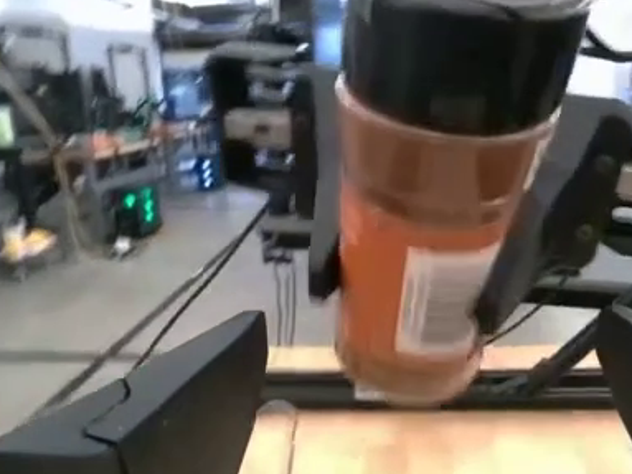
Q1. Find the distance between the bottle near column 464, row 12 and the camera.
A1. 0.08 m.

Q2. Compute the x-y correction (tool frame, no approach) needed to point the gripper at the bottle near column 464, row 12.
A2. Right: 0.00 m; up: 0.06 m.

